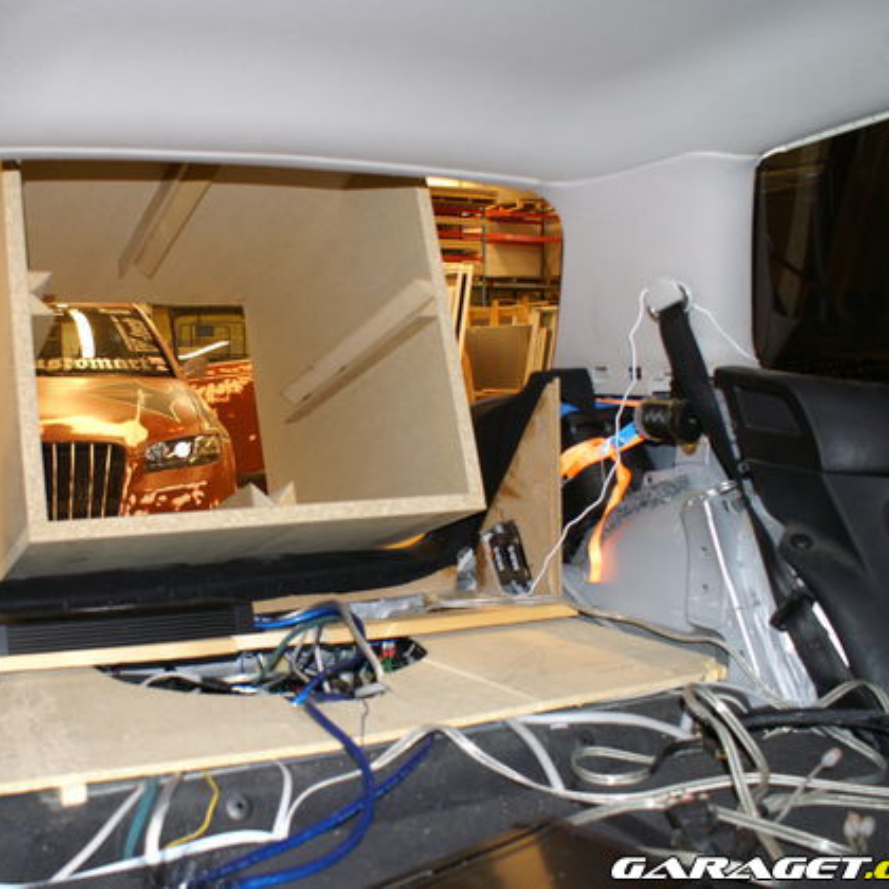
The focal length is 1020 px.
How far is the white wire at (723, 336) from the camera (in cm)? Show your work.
Edges: (694, 303), (755, 364)
Actual size ≈ 12.3 cm
Size in pixels = √((755 − 694)² + (364 − 303)²) = 86 px
Depth = focal length × actual size ÷ size in pixels = 1020 × 12.3 ÷ 86 = 145.9 cm
